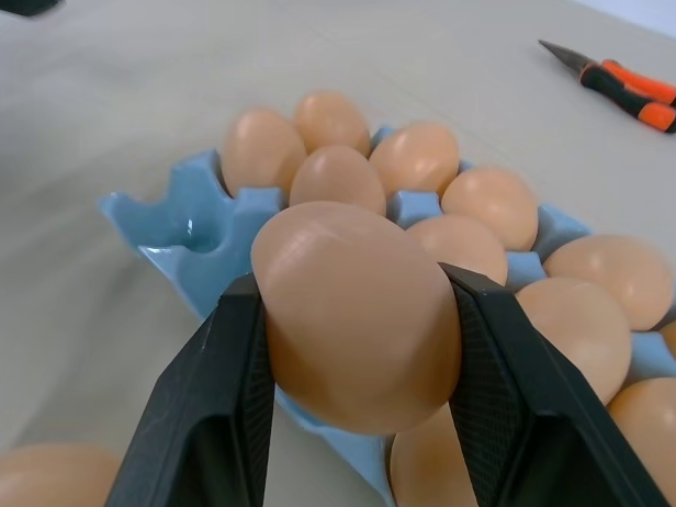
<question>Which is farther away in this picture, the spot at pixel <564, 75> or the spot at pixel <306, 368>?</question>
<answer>The spot at pixel <564, 75></answer>
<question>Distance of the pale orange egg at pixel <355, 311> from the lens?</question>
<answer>0.073 m</answer>
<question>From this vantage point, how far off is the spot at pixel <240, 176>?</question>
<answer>0.199 m</answer>
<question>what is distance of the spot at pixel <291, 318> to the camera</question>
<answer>0.074 m</answer>
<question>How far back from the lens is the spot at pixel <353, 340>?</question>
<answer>0.072 m</answer>
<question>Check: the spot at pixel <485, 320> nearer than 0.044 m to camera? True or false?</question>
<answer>False</answer>
